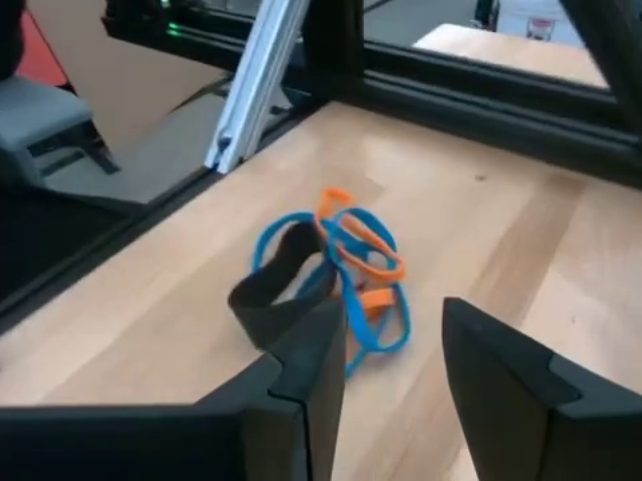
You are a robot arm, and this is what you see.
Prompt: The point at x=264, y=115 or the point at x=155, y=34, which one's closer?
Options: the point at x=155, y=34 | the point at x=264, y=115
Response: the point at x=264, y=115

Prompt: How much more remote from the camera is the point at x=523, y=213 than the point at x=385, y=332?
Options: 4.6 cm | 2.3 cm | 6.6 cm | 3.2 cm
Response: 4.6 cm

Prompt: Distance, the point at x=385, y=332 to the point at x=66, y=229?
Options: 27.9 cm | 18.0 cm | 43.0 cm
Response: 18.0 cm

Prompt: Identify the one closer to the camera: the point at x=274, y=368 or the point at x=66, y=229.
Options: the point at x=274, y=368 | the point at x=66, y=229
Response: the point at x=274, y=368

Prompt: Is the point at x=32, y=398 more distant from the camera than 30 cm?
Options: No | Yes
Response: No

Prompt: Could you work out the distance between the point at x=274, y=368 and the point at x=32, y=398?
Options: 21.6 cm | 14.8 cm
Response: 14.8 cm

